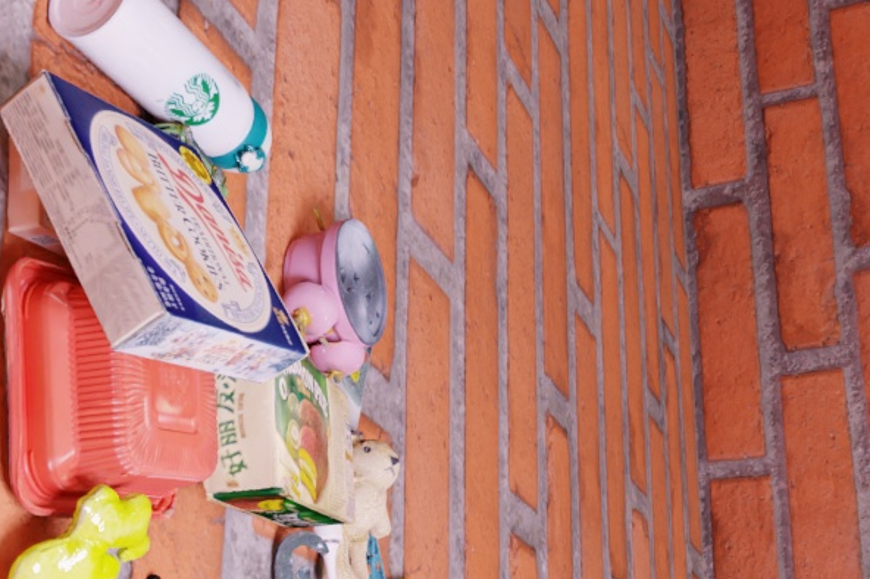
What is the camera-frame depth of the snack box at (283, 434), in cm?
105.1
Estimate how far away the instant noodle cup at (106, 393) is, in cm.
88.7
